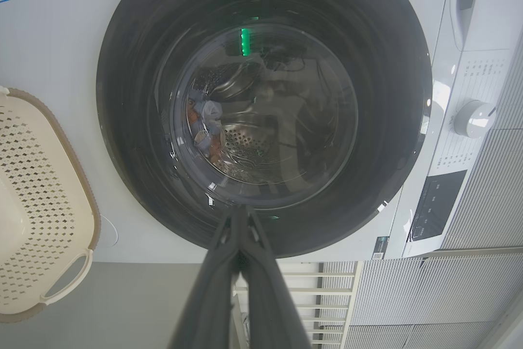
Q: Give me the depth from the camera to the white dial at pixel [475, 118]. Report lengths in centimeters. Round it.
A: 31 cm
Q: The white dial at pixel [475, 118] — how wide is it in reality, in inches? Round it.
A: 2 in
